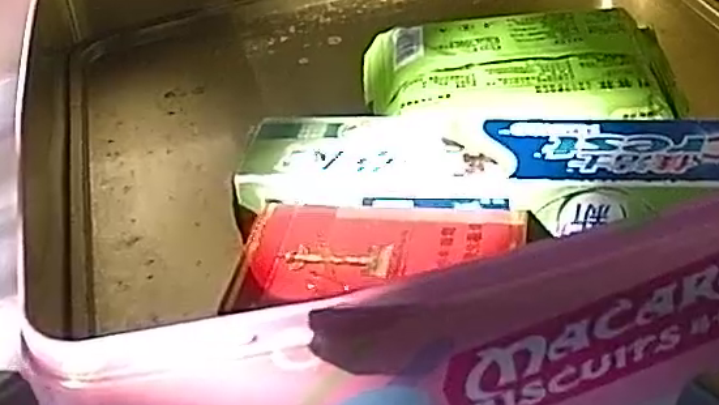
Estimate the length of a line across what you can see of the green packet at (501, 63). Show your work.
True size ≈ 12.9 cm
Edge pixels: (364, 63), (667, 63)
Size in the image = 667 - 364 = 303 px
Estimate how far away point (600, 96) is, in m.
0.357
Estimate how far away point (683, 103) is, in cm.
38.6
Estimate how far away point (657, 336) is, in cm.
25.2
